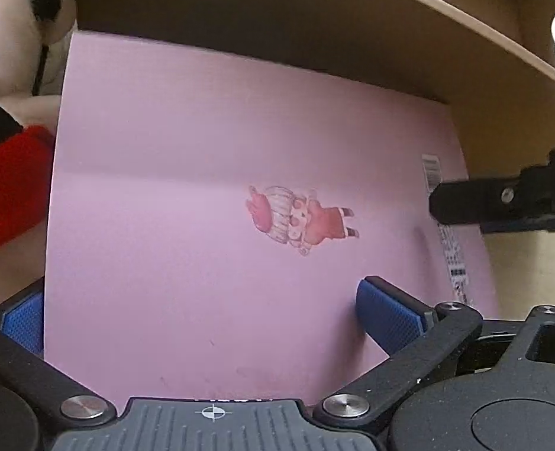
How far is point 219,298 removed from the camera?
0.418ft

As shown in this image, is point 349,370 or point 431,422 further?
point 349,370

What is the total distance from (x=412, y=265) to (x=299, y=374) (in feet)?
0.197

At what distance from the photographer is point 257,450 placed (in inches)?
2.18

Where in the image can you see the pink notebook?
(244, 187)

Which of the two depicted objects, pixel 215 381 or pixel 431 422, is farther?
pixel 215 381

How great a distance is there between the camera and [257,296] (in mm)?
132

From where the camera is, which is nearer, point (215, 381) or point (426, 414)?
point (426, 414)

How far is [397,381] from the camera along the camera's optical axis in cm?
7.3

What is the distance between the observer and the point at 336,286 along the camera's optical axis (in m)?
0.144

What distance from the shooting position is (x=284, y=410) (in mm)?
65

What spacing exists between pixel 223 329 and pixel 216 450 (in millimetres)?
72

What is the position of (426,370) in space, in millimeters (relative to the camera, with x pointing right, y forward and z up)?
(28, 76, -27)

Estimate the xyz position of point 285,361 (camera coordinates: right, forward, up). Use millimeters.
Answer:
(3, 132, -42)

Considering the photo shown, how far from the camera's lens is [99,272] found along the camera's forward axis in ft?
0.374

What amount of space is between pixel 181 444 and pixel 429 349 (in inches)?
2.04

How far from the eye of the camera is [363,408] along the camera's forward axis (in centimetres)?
6.6

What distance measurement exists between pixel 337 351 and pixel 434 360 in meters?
0.065
